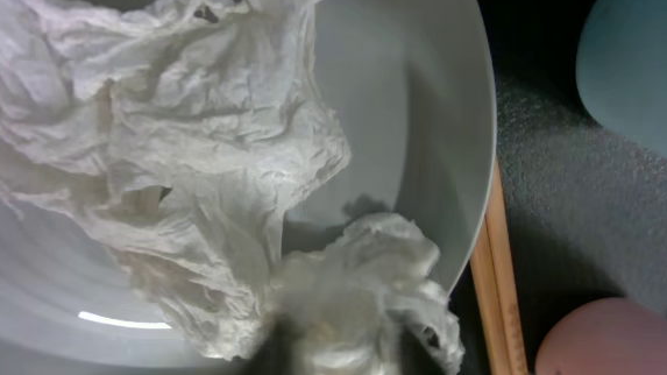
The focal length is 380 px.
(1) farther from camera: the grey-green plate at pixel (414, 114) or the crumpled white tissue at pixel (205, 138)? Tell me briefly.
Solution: The more distant is the grey-green plate.
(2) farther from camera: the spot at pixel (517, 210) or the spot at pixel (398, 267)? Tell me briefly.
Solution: The more distant is the spot at pixel (517, 210).
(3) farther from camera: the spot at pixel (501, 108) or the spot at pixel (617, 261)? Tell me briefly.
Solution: The more distant is the spot at pixel (617, 261).
